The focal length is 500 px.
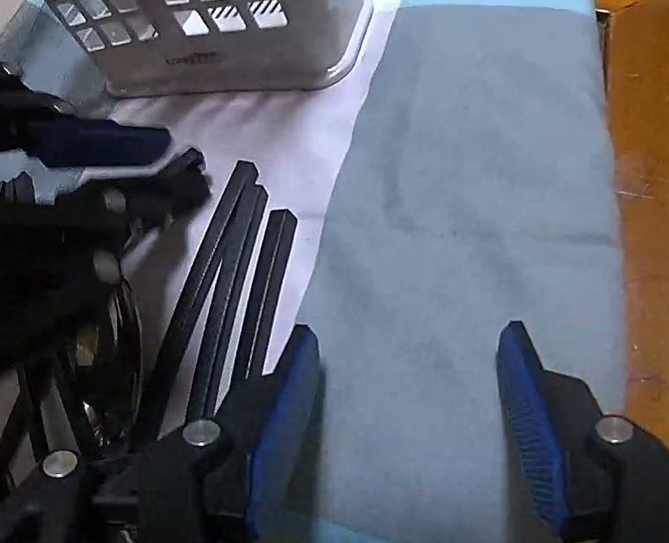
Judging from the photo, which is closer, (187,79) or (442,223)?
(442,223)

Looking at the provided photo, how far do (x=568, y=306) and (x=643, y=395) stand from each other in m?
0.04

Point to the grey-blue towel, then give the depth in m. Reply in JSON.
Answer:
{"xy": [482, 139], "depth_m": 0.156}

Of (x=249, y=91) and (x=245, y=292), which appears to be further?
(x=249, y=91)

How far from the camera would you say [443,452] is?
0.403ft

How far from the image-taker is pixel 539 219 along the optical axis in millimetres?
140

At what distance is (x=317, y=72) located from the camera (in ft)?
0.61

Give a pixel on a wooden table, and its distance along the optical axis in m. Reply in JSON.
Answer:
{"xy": [661, 139], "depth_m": 0.148}

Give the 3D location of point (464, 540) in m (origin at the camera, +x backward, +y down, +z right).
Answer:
(-0.111, 0.069, 0.030)

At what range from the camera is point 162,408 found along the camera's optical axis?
15.1 centimetres

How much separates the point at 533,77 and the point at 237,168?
0.11 metres

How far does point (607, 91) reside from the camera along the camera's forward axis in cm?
16.0

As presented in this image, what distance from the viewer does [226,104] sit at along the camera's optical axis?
20.2cm

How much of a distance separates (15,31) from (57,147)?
206 mm

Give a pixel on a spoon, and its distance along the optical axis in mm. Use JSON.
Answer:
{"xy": [109, 334], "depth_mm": 146}

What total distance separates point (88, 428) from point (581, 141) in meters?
0.18

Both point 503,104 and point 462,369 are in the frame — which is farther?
point 503,104

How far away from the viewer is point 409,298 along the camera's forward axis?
14.4cm

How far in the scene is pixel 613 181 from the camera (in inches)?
5.47

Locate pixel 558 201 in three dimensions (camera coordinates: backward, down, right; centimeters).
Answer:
(-14.0, -2.1, 6.8)
